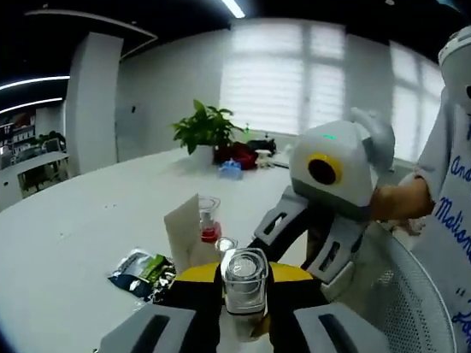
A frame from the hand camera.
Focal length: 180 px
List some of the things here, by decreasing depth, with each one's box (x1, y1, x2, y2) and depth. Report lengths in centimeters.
1. green potted plant: [173, 100, 241, 164]; 96.7 cm
2. blue tissue pack: [219, 160, 243, 180]; 84.6 cm
3. red bottle: [199, 196, 221, 243]; 23.0 cm

